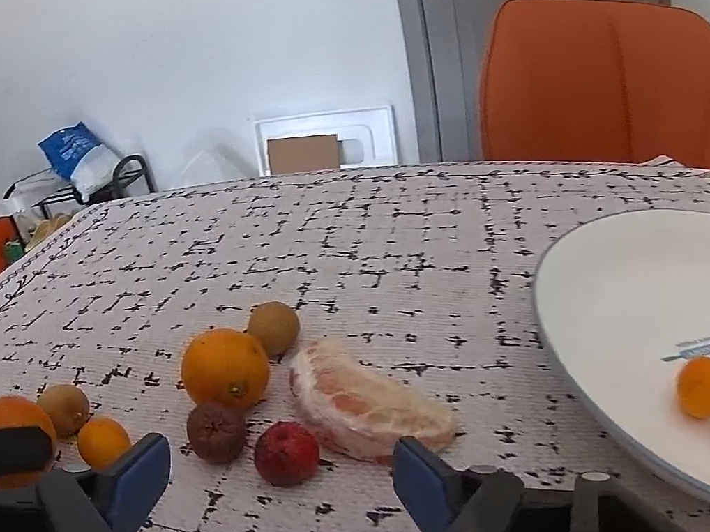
Operator: I'd like to know the width of the dark red lychee.
Robot: 1.0 inches.
Operator: Which has the larger depth value, the white plate or the dark red lychee?
Robot: The white plate.
